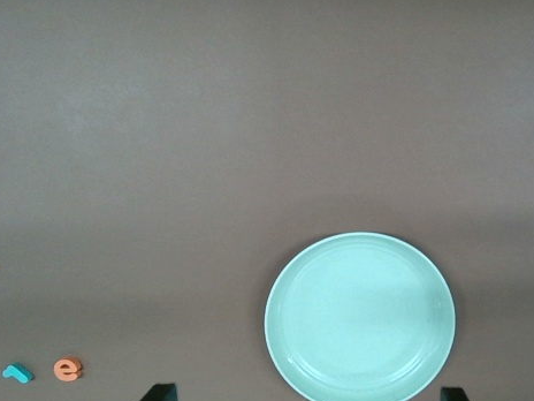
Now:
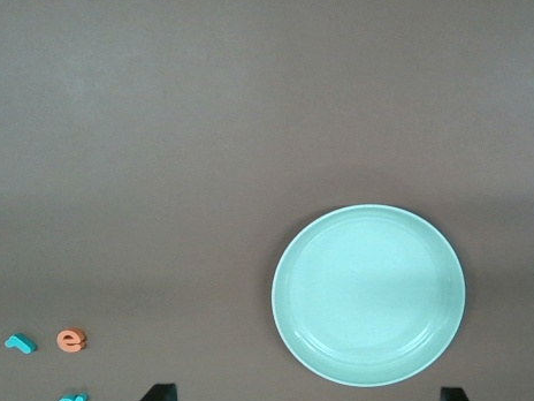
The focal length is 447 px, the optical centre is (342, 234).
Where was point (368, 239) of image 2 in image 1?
[359, 266]
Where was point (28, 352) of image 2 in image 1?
[25, 381]
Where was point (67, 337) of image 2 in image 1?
[64, 366]
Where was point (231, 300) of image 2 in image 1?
[226, 327]
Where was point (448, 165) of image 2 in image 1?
[435, 193]
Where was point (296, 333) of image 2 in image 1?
[289, 360]
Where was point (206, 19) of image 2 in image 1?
[200, 57]
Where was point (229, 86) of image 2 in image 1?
[222, 121]
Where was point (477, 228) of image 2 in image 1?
[465, 254]
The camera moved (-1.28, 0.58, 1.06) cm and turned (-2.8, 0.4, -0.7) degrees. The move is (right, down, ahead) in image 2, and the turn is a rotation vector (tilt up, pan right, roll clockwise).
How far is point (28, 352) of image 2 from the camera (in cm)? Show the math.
Same point in image 1: (25, 381)
Lens distortion: small
Without the rotation = (25, 381) rotated by (2.8, -0.4, 0.7) degrees = (23, 354)
Shift in x = 23 − 28 = -5 px, too small to triangulate
Estimated depth ≈ 47.8 cm
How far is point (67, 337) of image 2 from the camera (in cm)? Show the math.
Same point in image 1: (64, 366)
Lens distortion: small
Without the rotation = (64, 366) rotated by (2.8, -0.4, 0.7) degrees = (62, 340)
Shift in x = 62 − 67 = -5 px, too small to triangulate
Estimated depth ≈ 47.7 cm
